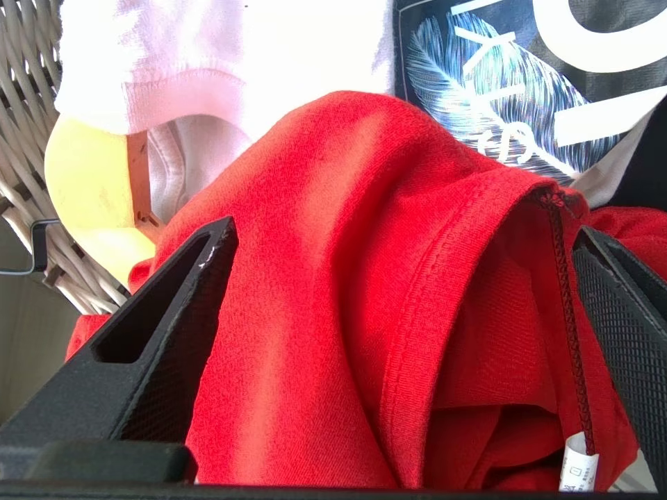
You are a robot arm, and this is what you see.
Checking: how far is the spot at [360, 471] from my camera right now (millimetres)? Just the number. 110
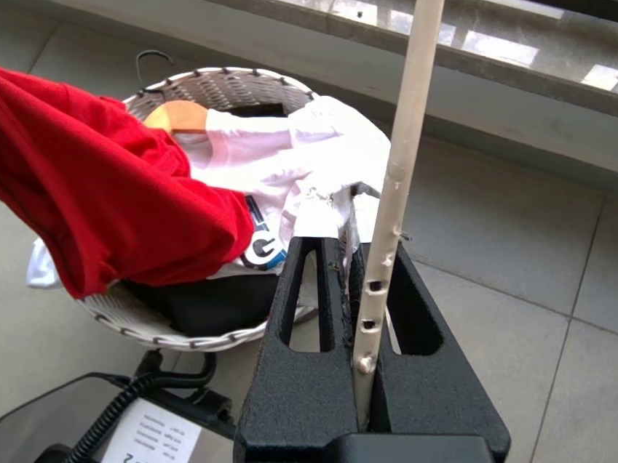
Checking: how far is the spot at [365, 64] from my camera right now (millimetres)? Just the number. 757
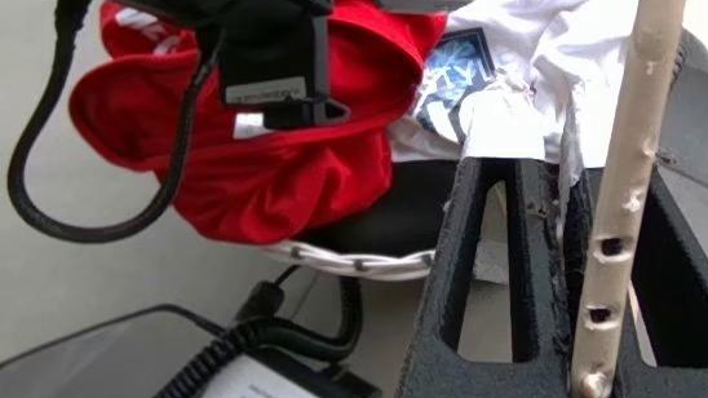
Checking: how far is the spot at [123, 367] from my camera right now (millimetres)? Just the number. 658
